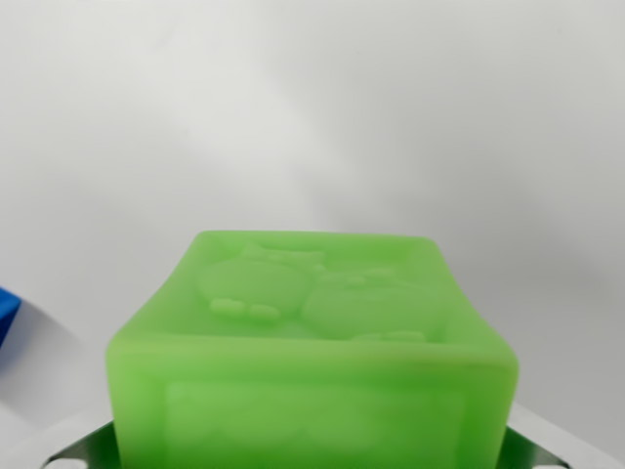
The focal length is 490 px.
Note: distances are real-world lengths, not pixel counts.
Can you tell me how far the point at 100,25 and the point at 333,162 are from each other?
0.339 feet

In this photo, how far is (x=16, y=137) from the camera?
20.2cm

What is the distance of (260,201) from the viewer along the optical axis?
210 millimetres

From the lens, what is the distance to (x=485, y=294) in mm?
223

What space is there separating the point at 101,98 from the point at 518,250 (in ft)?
0.607

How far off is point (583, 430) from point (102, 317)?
23.6 cm

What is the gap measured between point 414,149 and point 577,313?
0.354 ft

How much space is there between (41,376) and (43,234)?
0.070m

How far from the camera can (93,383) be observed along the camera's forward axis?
0.235 m

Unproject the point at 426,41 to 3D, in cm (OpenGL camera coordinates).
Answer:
(4.1, 7.5, -19.2)

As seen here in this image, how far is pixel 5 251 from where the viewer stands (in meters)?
0.216

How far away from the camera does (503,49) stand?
194 mm

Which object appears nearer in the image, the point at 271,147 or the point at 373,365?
the point at 373,365

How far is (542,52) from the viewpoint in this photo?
194 millimetres

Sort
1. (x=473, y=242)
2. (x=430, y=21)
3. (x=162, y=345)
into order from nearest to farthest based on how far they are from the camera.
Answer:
(x=162, y=345) < (x=430, y=21) < (x=473, y=242)

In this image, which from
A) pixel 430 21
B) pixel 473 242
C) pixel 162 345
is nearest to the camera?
pixel 162 345

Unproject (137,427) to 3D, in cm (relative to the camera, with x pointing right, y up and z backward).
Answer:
(-2.7, -2.8, -7.4)

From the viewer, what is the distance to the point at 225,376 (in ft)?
0.226

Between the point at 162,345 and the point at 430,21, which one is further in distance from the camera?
the point at 430,21

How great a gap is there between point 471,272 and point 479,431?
0.153 meters

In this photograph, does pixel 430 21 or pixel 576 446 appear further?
pixel 430 21

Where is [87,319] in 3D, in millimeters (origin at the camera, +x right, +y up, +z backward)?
(-105, -38, -225)

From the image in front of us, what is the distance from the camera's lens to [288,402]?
0.232 ft
